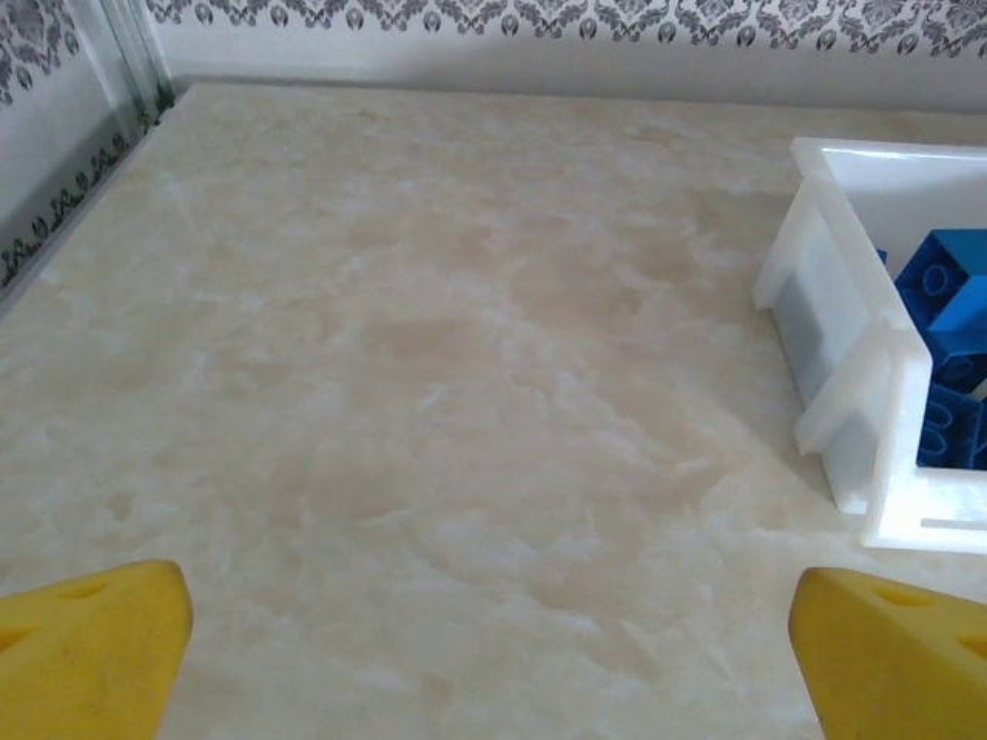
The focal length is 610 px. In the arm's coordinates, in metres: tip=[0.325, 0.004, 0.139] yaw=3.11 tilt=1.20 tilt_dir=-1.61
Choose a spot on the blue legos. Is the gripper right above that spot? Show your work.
Blue legos: pixel (949, 293)
Spot straight below the gripper: below the image
Gap right in the image ≈ 0.199 m
Gap up in the image ≈ 0.162 m
Image right, in the arm's axes = (cos(yaw), sin(yaw)) = (cos(3.11), sin(3.11)) = (-1.000, 0.032)
Image up, in the arm's axes = (-sin(yaw), cos(yaw)) = (-0.032, -1.000)
Move = gap right × image right + gap up × image up = 0.199 × (-1.000, 0.032) + 0.162 × (-0.032, -1.000) = (-0.204, -0.156) m
Goal = tip + move = (0.325, 0.004) + (-0.204, -0.156) = (0.121, -0.152) m
Distance to move = √((-0.204)² + (-0.156)²) = 0.257 m
Lined up (within 0.02 m)? 0.257 ≥ 0.02, so no
